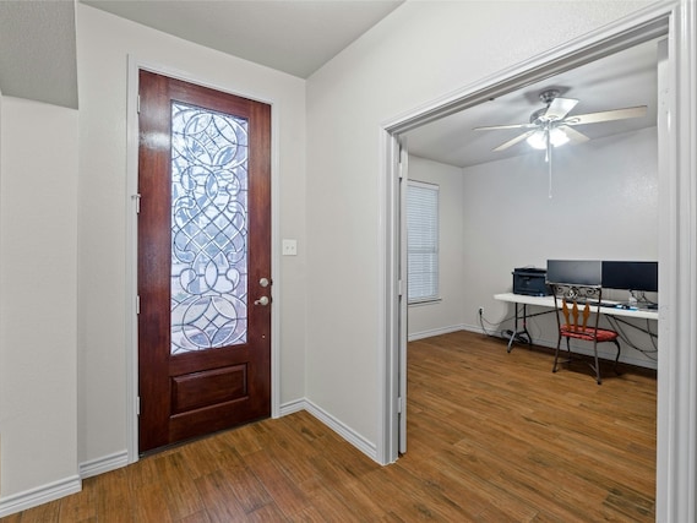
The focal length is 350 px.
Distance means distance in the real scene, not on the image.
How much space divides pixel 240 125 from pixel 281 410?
2.23 meters

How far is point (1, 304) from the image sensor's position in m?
1.62

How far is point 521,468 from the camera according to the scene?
7.07 feet

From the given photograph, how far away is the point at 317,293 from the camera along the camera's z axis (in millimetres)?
2765

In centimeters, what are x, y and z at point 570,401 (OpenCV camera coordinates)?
(195, 123, 316)

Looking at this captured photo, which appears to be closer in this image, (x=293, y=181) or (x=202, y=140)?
(x=202, y=140)

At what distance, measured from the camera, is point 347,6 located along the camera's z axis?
2.03 m

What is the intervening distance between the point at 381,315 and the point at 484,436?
49.4 inches

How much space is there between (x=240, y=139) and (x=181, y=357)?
1.61 meters

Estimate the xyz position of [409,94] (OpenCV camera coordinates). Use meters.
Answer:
(0.34, -0.94, 1.98)

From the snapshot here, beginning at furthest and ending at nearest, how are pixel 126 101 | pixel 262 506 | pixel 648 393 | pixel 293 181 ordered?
pixel 648 393
pixel 293 181
pixel 126 101
pixel 262 506

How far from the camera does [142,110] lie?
215 cm

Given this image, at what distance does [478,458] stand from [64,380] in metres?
2.46

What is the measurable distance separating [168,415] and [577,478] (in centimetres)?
254

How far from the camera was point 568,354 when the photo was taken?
4394 mm

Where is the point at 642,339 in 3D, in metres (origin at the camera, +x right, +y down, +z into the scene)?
(3.42, 0.91, 4.22)

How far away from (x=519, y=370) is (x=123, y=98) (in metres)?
4.42

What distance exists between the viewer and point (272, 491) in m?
1.88

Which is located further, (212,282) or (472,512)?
(212,282)

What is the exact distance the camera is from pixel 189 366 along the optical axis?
7.66ft

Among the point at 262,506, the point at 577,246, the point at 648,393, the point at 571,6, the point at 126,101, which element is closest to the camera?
the point at 571,6

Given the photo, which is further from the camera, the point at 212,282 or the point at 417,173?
the point at 417,173

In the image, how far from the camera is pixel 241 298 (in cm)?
257
